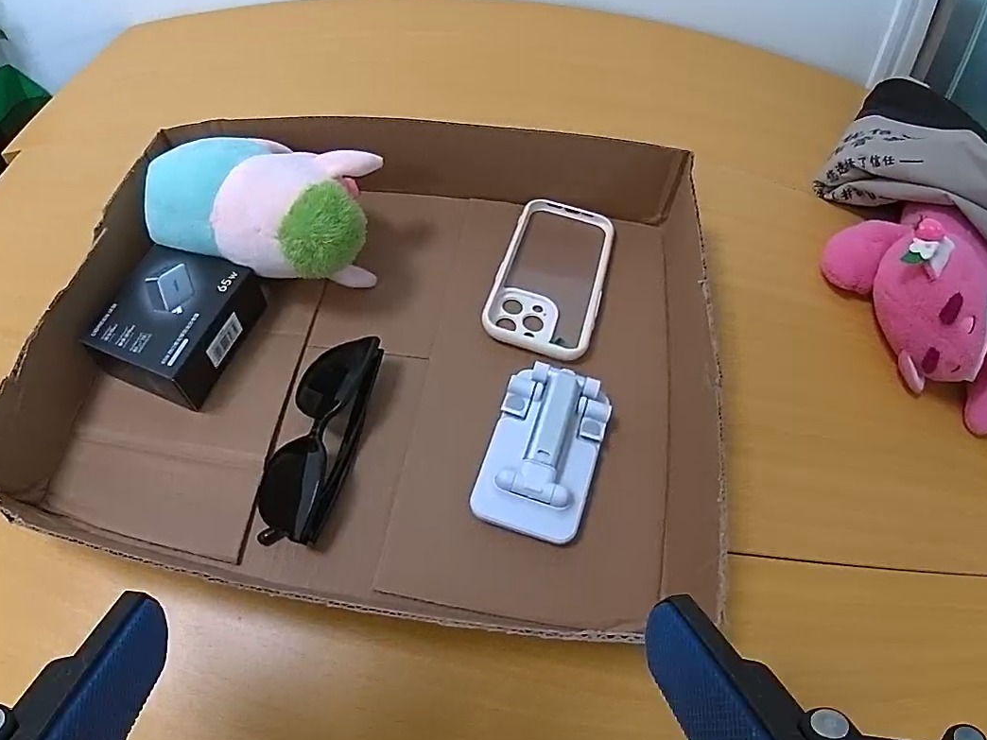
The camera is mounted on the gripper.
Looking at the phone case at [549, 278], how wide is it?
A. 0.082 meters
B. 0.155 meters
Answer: A
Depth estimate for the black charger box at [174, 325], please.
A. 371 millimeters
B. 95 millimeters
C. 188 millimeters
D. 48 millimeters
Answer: A
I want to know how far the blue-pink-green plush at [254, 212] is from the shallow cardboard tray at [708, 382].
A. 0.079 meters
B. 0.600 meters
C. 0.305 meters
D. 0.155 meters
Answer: C
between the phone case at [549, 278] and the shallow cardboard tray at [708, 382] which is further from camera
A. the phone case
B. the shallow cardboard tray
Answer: A
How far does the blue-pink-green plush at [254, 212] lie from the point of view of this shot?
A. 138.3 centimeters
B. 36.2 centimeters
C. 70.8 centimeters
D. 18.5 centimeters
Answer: B
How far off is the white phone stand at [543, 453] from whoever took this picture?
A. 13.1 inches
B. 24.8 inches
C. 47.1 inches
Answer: A
